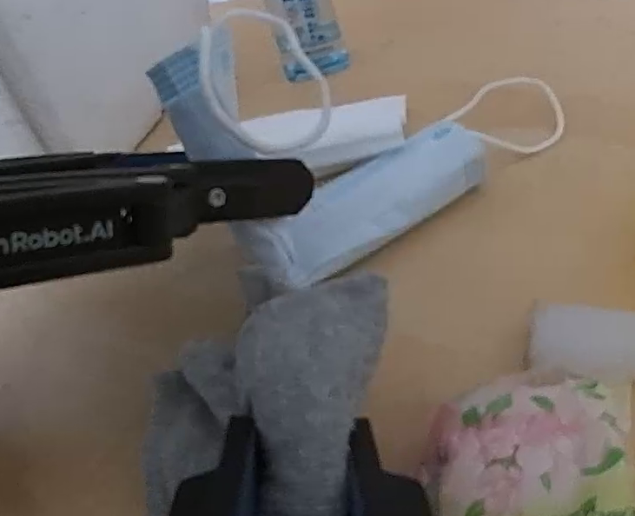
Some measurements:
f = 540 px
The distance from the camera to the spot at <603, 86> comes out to 0.242 meters.
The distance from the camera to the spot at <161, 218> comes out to 0.106 meters.
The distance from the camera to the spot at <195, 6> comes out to 0.331 meters.
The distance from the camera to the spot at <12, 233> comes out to 0.088 meters.
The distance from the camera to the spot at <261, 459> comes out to 0.103 meters.
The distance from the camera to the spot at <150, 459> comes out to 0.131 meters.
